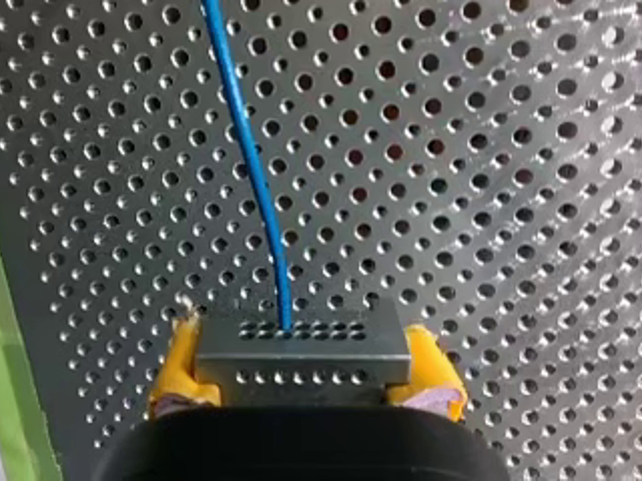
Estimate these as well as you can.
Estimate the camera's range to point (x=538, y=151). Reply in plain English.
In camera coordinates, point (x=538, y=151) has a depth of 0.299 m.
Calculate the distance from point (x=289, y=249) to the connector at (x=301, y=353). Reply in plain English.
The direct distance between point (x=289, y=249) and the connector at (x=301, y=353) works out to 0.218 m.
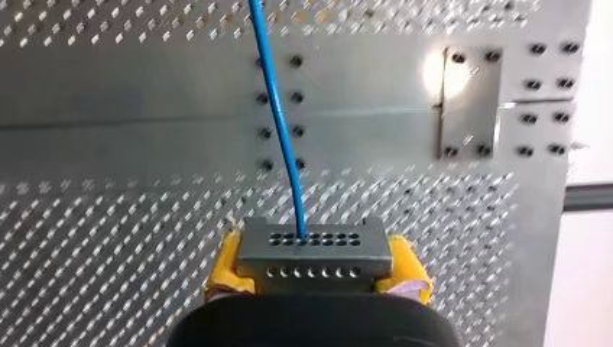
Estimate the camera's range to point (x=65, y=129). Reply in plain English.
In camera coordinates, point (x=65, y=129) has a depth of 0.390 m.
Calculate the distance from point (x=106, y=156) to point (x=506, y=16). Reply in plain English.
The direct distance between point (x=106, y=156) and point (x=506, y=16) works out to 0.374 m.
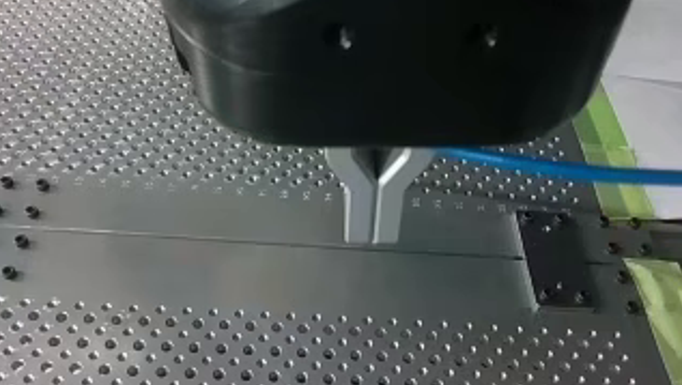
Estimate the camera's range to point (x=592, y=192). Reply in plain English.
In camera coordinates, point (x=592, y=192) has a depth of 0.628 m.
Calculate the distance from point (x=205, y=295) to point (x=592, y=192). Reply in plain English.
The direct distance between point (x=205, y=295) and point (x=592, y=192) works out to 0.373 m.
